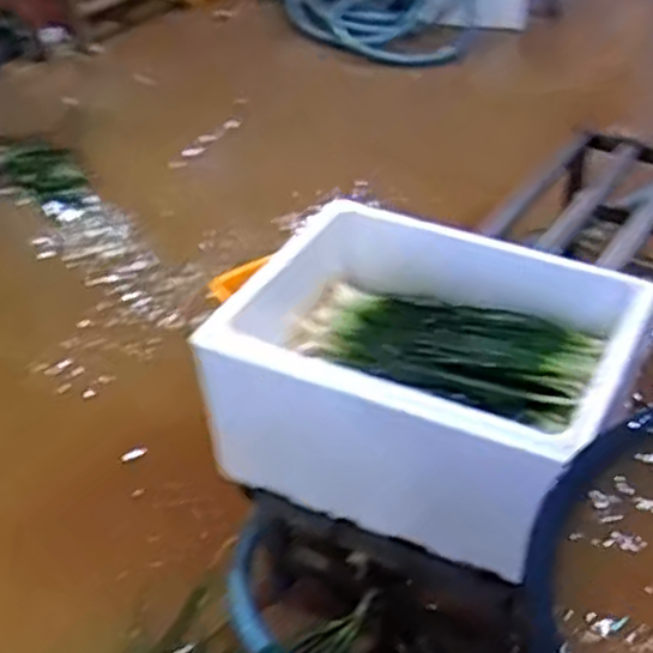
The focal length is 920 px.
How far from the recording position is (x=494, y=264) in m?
1.481

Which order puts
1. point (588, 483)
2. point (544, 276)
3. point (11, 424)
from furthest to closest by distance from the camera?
1. point (11, 424)
2. point (544, 276)
3. point (588, 483)

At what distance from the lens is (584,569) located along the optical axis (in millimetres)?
1030

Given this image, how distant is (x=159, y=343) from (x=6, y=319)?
369 millimetres

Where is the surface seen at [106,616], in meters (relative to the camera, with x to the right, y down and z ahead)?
(-0.421, 0.561, 1.807)

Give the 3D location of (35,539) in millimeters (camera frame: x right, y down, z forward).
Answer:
(-590, 439, 1942)

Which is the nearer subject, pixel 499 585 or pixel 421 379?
pixel 499 585

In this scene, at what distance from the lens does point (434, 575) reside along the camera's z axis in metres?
1.421

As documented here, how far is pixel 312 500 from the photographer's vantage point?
1461mm

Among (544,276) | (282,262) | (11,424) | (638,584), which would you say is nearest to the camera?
(638,584)

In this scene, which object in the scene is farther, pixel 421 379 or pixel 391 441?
pixel 421 379

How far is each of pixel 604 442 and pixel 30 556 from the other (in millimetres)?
1260

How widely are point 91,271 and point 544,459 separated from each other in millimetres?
1861

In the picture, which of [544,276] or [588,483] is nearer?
[588,483]

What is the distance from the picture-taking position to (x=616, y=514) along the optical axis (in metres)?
1.068

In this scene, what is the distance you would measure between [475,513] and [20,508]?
3.664 feet

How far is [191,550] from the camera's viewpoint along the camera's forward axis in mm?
1839

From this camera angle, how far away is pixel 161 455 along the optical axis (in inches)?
81.91

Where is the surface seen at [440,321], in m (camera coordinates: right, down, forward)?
(0.193, -0.007, 1.541)

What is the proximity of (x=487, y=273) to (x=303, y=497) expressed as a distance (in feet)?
1.537

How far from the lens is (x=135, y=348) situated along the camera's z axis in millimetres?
2205

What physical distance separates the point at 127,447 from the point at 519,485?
3.662ft

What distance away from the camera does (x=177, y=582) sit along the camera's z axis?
5.991ft
